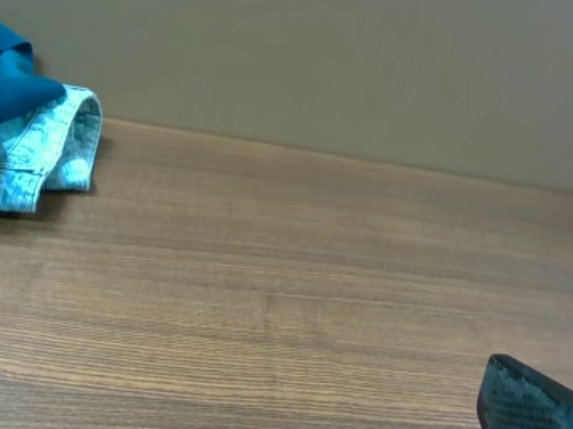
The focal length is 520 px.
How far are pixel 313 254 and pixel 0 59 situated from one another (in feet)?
1.130

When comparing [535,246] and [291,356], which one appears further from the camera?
[535,246]

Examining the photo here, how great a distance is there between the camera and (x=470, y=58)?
598 millimetres

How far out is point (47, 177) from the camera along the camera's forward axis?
1.344ft

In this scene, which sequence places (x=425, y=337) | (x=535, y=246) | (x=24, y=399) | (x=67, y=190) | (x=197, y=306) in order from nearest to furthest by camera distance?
(x=24, y=399) < (x=197, y=306) < (x=425, y=337) < (x=67, y=190) < (x=535, y=246)

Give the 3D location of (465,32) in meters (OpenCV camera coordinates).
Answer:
(0.194, -0.200, 0.580)

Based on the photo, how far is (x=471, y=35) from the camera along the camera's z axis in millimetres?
582

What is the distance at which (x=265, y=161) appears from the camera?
580 millimetres

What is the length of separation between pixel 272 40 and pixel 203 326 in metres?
0.339

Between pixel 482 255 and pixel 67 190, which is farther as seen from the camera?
pixel 482 255

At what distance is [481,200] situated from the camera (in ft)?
2.072

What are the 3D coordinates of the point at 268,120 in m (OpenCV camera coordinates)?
(-0.022, -0.111, 0.611)

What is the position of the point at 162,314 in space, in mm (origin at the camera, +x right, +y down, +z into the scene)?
(-84, 67, 342)

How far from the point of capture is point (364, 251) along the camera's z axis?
47.4 cm

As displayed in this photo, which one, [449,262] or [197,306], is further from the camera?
[449,262]

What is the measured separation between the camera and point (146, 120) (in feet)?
1.930

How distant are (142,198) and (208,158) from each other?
117 mm

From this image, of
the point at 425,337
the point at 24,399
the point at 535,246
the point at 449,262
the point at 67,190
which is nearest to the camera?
the point at 24,399

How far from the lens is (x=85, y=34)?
0.523m

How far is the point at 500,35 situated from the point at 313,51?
0.207 metres

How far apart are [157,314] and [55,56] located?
346mm

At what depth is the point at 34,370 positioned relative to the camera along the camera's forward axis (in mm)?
281

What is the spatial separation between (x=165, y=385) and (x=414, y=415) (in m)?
0.152
